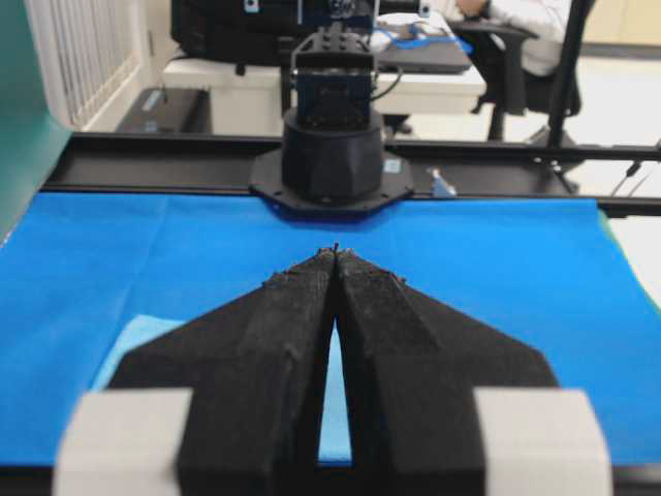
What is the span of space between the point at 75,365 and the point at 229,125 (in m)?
1.174

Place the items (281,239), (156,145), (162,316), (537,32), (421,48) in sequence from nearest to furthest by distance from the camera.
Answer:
(162,316), (281,239), (156,145), (421,48), (537,32)

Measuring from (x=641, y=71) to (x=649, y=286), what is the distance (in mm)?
3402

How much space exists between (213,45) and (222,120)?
0.180m

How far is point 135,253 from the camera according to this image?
0.698 metres

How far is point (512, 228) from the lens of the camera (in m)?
0.748

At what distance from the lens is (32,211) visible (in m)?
0.773

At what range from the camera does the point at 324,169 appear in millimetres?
762

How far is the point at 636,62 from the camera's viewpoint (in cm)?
371.6

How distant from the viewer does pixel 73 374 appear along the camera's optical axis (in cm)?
54.0

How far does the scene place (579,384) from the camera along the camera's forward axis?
533 millimetres

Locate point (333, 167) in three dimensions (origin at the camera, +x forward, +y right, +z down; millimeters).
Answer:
(760, 16, -88)

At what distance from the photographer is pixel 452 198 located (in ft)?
2.644

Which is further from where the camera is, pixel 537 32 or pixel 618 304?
pixel 537 32

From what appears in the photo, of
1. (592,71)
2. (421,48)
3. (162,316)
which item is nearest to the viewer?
(162,316)

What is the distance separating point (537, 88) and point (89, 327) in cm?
173.8

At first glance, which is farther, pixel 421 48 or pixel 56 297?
pixel 421 48

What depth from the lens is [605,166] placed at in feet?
3.102

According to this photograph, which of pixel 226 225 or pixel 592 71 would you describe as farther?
pixel 592 71

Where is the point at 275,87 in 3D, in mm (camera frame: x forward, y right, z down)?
(1596, -106, -380)

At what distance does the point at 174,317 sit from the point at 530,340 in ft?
1.056

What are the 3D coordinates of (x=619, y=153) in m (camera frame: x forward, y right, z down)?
(0.935, 0.429, -0.129)

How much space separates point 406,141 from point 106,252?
0.452 m
